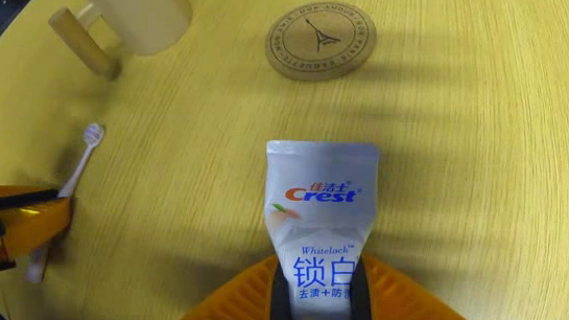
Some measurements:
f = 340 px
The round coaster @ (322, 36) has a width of 9.6 cm.
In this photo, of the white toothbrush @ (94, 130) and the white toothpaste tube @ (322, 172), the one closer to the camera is the white toothpaste tube.
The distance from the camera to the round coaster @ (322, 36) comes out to 28.9 cm.
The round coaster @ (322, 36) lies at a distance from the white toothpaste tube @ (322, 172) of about 18.2 cm.
